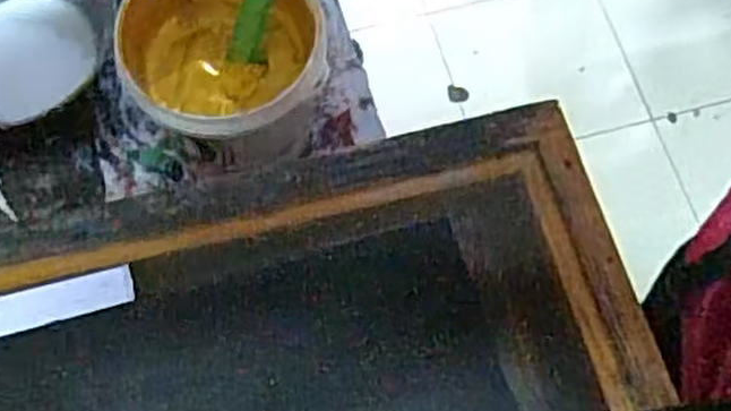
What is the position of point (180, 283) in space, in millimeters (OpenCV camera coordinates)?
(-94, 40, 426)

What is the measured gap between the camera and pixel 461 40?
1548mm

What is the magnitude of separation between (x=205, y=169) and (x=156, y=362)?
215 millimetres

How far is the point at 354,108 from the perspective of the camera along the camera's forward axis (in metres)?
0.623

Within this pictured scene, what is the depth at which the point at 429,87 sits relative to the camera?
1.505 m

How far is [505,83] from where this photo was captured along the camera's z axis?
5.006 feet

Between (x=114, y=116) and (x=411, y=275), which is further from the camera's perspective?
(x=114, y=116)

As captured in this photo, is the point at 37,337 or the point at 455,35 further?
the point at 455,35

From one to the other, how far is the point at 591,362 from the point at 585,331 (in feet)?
0.052

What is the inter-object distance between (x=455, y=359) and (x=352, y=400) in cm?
5.4

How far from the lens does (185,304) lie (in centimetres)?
42.3

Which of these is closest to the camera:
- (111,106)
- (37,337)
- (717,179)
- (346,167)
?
(37,337)

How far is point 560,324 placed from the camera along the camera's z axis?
1.415 feet

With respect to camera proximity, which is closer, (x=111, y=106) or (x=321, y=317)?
(x=321, y=317)

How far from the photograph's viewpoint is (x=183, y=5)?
0.541 metres

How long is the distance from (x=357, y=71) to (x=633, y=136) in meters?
0.985

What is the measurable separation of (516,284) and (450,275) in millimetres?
33

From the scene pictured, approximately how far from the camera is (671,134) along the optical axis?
1.499 meters

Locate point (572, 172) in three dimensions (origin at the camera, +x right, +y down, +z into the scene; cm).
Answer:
(10.7, -1.7, 45.8)

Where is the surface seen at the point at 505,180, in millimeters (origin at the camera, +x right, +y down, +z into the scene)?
(72, -13, 453)

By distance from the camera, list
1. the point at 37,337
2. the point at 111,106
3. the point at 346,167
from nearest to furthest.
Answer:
1. the point at 37,337
2. the point at 346,167
3. the point at 111,106

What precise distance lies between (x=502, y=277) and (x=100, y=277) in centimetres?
20.4

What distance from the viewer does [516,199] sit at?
1.479ft
